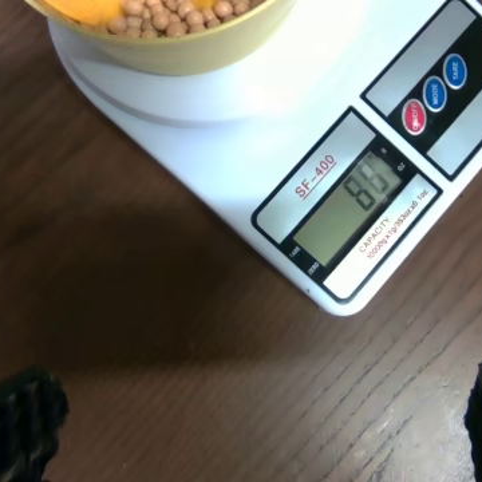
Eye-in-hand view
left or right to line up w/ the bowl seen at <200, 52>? Left, no doubt.
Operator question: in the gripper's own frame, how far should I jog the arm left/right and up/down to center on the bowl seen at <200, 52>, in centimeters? The sideways and vertical offset from the gripper's axis to the bowl seen at <200, 52> is 2.4 centimeters to the left and 6.5 centimeters up.
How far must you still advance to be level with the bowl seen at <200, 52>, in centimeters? Close to 9.5 centimeters.
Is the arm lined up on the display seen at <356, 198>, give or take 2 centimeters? no
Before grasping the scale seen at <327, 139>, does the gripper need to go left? no
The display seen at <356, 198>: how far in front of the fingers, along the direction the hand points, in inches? About 4.1 inches along the axis.
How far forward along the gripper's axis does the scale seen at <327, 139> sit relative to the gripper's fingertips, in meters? 0.117 meters or so.
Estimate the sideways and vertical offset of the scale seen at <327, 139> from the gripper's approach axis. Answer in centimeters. It's 2.5 centimeters to the right and 2.9 centimeters up.
